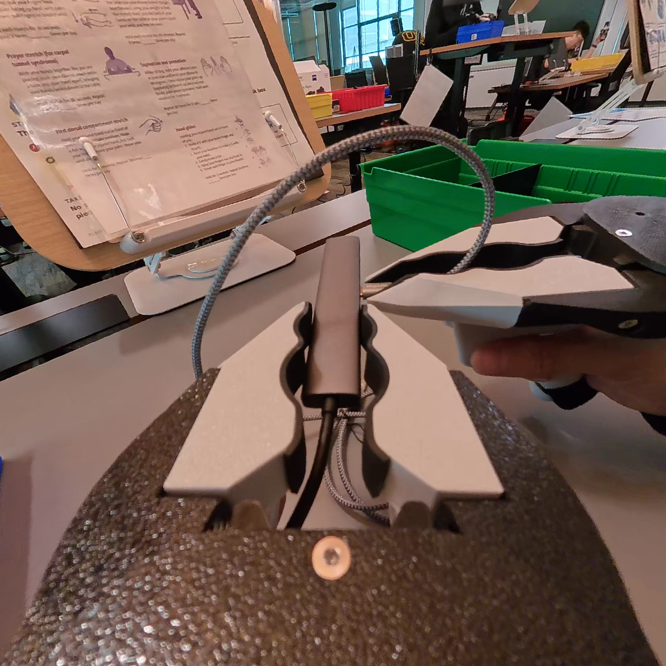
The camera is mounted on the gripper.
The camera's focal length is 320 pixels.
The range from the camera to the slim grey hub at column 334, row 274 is 16.1 centimetres.
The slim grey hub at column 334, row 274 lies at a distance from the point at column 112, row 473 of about 12.2 centimetres.
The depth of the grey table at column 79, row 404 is 27.9 centimetres.
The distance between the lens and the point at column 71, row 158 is 28.1 centimetres.
